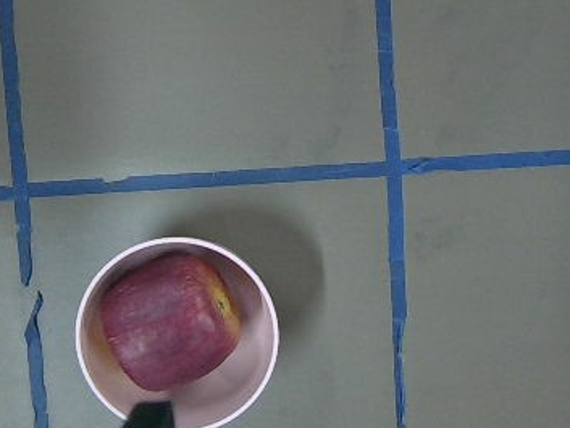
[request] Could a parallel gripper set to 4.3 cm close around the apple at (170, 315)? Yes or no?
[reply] no
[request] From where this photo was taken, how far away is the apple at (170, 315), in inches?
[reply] approx. 17.1 in
